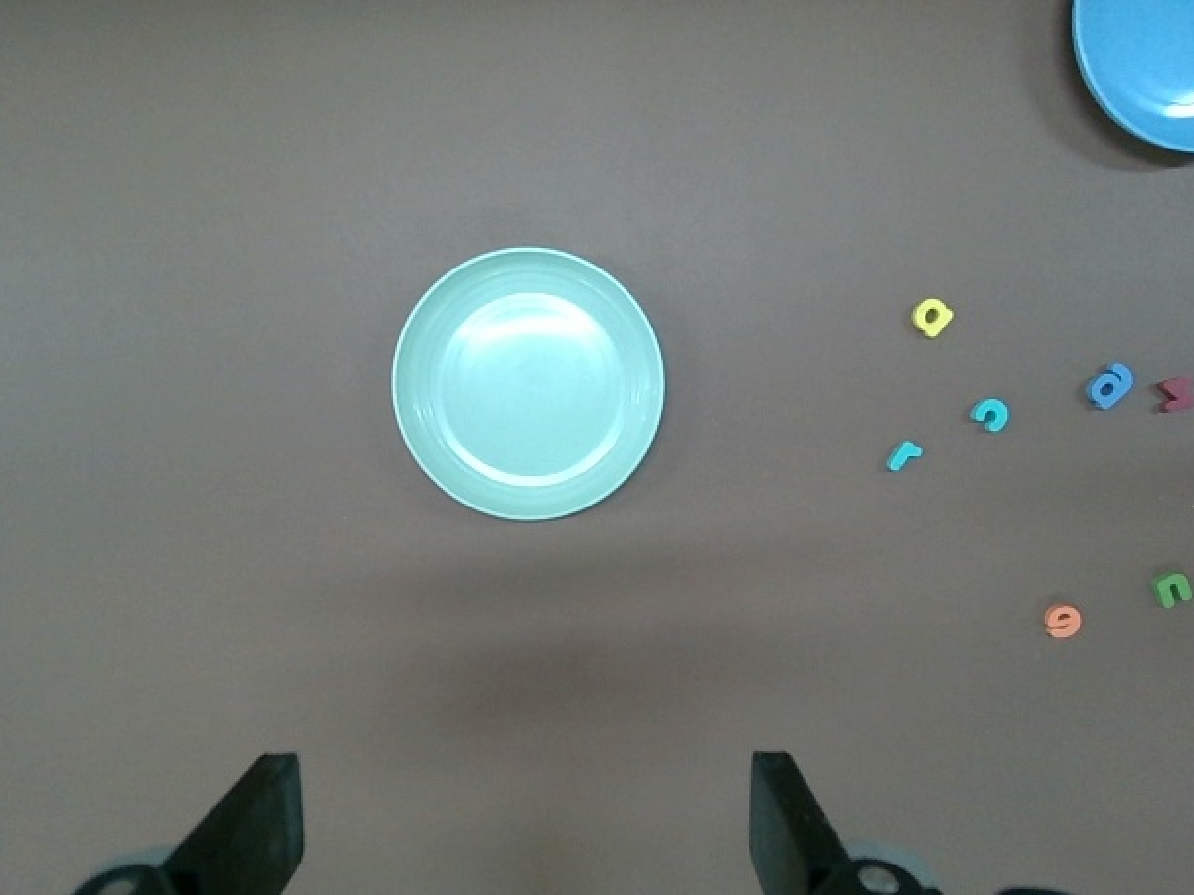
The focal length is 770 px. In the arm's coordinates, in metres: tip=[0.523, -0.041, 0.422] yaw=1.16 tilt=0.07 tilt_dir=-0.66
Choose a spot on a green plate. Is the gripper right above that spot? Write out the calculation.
Green plate: at (528, 358)
Going straight down, the gripper lands at: (573, 474)
Offset right in the image ≈ -0.032 m
Offset up in the image ≈ 0.086 m
Image right, in the arm's axes = (cos(yaw), sin(yaw)) = (cos(1.16), sin(1.16)) = (0.399, 0.917)
Image up, in the arm's axes = (-sin(yaw), cos(yaw)) = (-0.917, 0.399)
Move = offset right × image right + offset up × image up = -0.032 × (0.399, 0.917) + 0.086 × (-0.917, 0.399) = (-0.092, 0.005) m
Goal = tip + move = (0.523, -0.041) + (-0.092, 0.005) = (0.431, -0.036) m
Distance to move = √((-0.092)² + 0.005²) = 0.092 m
Lined up (within 0.02 m)? 0.092 ≥ 0.02, so no
